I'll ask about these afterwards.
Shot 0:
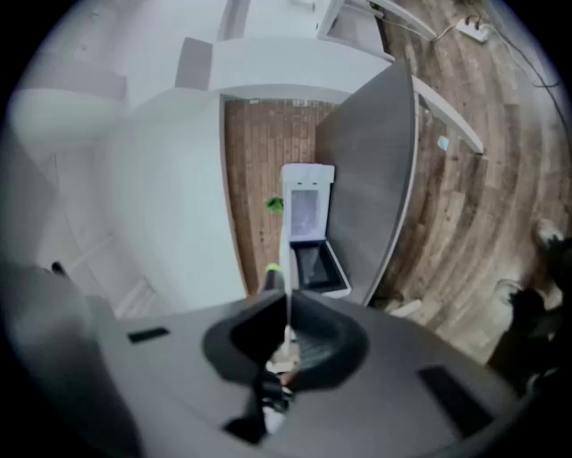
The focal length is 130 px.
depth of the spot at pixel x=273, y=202 748mm
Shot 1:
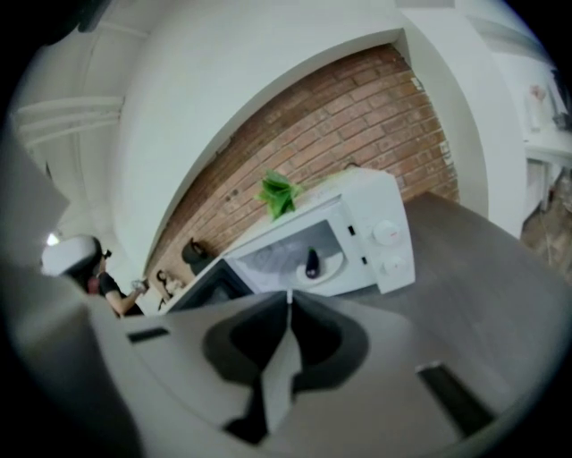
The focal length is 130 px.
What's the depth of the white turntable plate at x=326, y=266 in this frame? 375mm
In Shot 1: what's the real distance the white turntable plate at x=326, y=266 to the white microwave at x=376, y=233 217mm
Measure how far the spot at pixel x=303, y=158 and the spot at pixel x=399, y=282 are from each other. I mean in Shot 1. 546mm
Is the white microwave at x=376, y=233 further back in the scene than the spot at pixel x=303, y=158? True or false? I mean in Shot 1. false
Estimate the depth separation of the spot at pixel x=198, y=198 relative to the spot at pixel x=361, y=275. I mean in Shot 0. 429mm
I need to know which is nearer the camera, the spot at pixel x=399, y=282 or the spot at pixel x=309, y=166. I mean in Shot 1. the spot at pixel x=399, y=282
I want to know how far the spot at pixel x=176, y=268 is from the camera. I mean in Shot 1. 1376mm
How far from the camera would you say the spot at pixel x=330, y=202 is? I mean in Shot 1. 224mm
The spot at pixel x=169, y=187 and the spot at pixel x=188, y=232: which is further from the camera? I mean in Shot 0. the spot at pixel x=188, y=232
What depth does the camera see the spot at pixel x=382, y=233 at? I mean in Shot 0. 337mm
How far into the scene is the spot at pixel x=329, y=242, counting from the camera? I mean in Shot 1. 477mm
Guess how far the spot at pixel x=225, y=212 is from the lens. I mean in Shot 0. 929mm
